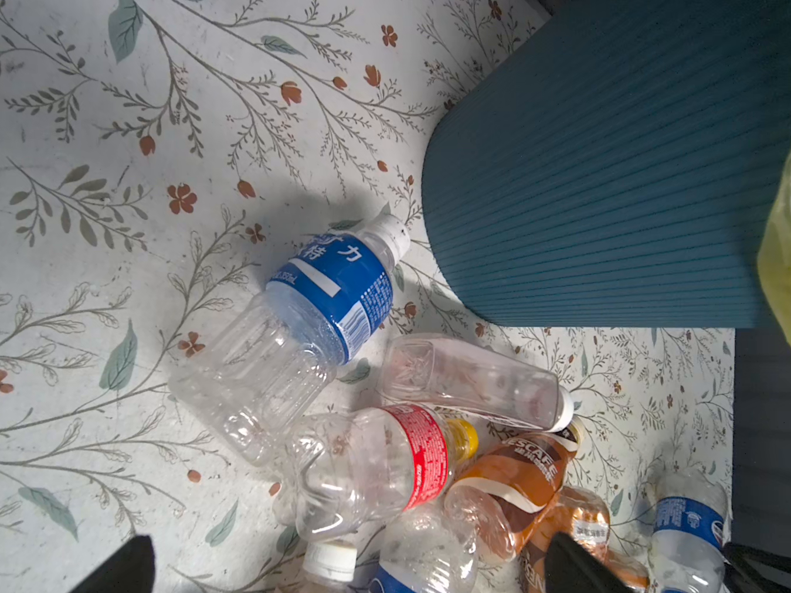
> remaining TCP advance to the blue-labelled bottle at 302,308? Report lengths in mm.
127
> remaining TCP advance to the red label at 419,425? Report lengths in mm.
133
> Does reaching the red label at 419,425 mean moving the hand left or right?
right
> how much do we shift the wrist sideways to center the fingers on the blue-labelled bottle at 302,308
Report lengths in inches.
0.8 to the left
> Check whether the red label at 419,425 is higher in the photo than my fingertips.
yes
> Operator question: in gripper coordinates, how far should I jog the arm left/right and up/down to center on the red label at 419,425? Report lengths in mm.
47 to the right, 71 down
